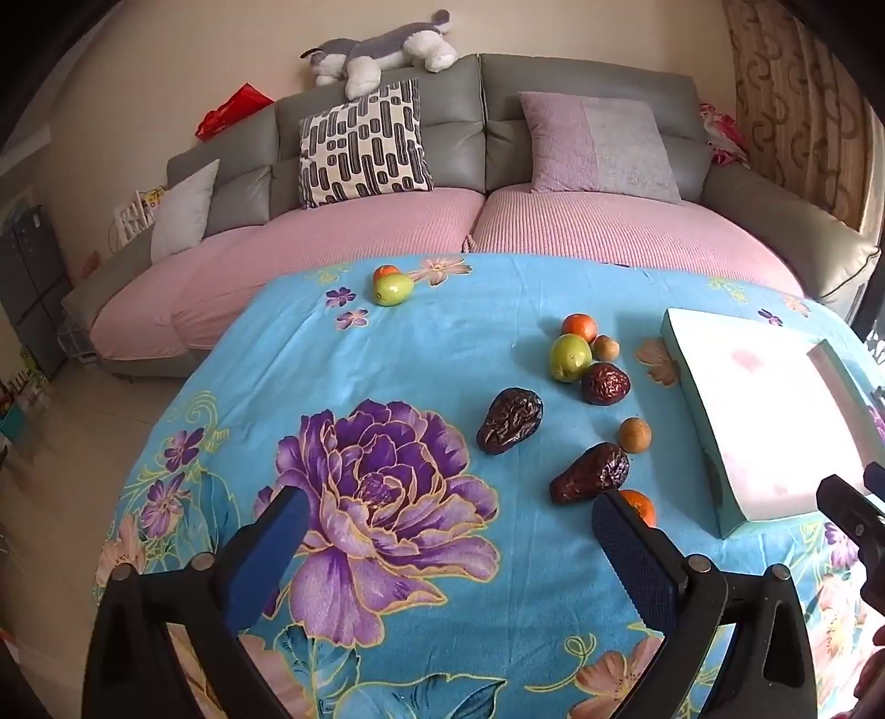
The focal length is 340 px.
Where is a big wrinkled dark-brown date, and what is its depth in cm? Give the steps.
Location: (514, 415)
Endpoints: (495, 454), (527, 390)
Apparent span = sqrt((527 - 495)^2 + (454 - 390)^2) = 72 px
True span ≈ 5.1 cm
Distance = focal length * true span / apparent span = 340 * 5.1 / 72 = 24.1 cm
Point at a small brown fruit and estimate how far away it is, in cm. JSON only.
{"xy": [634, 435], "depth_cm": 21.5}
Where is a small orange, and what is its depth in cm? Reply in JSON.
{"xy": [582, 326], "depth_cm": 29.9}
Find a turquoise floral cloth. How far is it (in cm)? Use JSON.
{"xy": [437, 588], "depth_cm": 17.5}
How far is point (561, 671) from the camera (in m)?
0.128
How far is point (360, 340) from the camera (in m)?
0.350
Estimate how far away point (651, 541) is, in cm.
7.4
